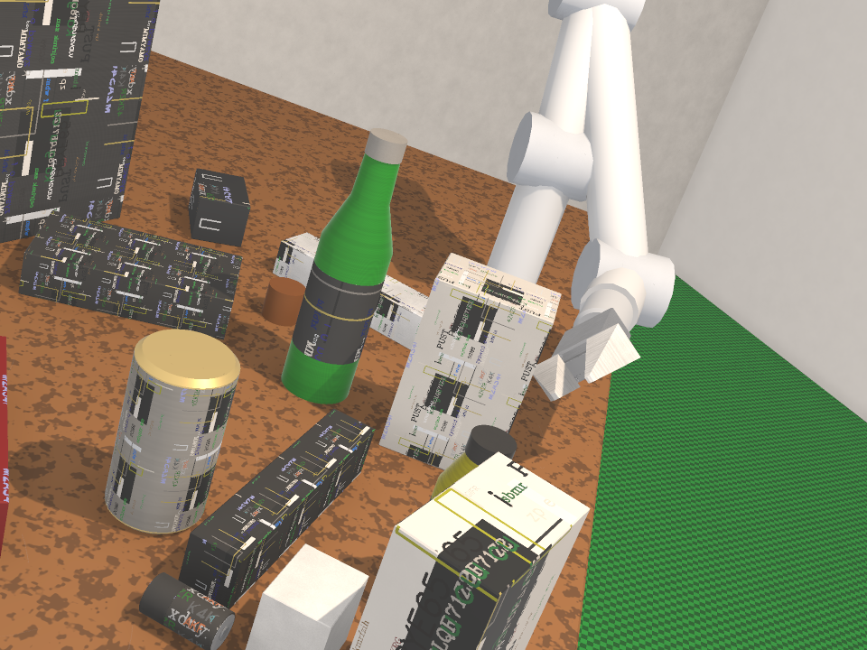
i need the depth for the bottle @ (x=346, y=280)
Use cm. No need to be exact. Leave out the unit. 83
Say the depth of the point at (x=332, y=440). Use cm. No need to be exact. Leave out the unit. 76
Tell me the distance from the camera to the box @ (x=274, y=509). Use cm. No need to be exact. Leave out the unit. 67
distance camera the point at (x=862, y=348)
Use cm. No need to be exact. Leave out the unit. 367
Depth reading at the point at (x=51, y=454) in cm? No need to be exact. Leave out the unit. 72
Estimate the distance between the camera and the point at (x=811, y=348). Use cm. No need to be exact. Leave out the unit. 384
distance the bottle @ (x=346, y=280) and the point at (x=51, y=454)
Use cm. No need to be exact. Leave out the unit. 25
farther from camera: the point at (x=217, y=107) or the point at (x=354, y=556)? point at (x=217, y=107)
